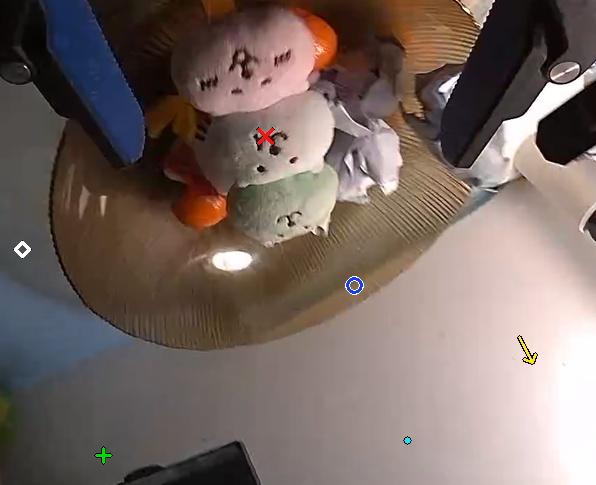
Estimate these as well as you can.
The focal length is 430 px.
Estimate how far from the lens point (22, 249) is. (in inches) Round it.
10 inches or so.
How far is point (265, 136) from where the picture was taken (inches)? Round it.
7 inches from the camera.
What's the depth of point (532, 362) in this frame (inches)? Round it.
The camera is 13 inches from point (532, 362).
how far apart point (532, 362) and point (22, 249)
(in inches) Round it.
That's roughly 16 inches.
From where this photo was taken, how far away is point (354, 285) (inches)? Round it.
The depth is 13 inches.
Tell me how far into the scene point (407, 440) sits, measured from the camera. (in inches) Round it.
12 inches.
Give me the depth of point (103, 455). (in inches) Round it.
Around 12 inches.
